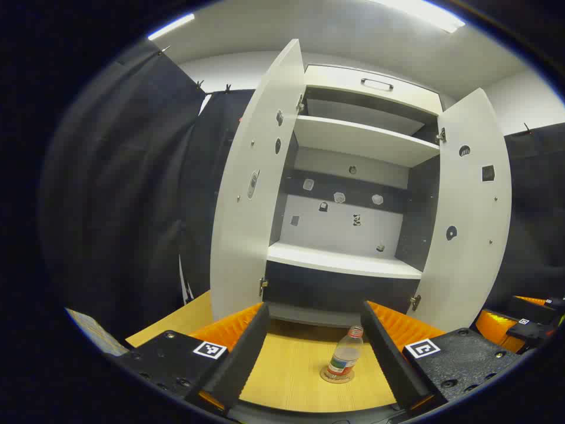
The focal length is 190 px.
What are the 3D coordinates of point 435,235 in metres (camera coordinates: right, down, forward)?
(0.430, 0.076, 0.400)

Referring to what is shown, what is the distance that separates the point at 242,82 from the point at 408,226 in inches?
57.67

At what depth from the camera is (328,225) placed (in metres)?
0.754

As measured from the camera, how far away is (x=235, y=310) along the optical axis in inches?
11.89

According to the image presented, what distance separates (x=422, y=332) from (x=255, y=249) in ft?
1.164

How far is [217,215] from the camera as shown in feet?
0.806

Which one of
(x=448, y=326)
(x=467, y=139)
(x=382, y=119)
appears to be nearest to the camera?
(x=448, y=326)

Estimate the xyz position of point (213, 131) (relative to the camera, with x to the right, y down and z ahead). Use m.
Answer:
(-0.442, -0.552, 1.004)

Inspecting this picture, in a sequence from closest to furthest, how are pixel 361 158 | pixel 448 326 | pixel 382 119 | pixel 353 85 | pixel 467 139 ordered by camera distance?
1. pixel 448 326
2. pixel 467 139
3. pixel 353 85
4. pixel 382 119
5. pixel 361 158

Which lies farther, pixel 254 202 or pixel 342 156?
pixel 342 156

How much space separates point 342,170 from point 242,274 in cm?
63.2

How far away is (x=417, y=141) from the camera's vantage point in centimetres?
45.1

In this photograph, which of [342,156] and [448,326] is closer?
[448,326]

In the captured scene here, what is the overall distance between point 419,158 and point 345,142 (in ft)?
1.002

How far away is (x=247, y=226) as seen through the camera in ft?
1.100

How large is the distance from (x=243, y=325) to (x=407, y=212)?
77.6 cm

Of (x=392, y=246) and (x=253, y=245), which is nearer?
(x=253, y=245)

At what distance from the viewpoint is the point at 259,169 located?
13.43 inches

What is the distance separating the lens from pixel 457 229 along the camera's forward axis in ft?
0.997

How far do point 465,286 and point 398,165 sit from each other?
2.179 ft

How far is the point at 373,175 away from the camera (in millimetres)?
729

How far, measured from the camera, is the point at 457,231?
0.304m

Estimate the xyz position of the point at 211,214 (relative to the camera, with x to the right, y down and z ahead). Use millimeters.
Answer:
(-398, 15, 999)
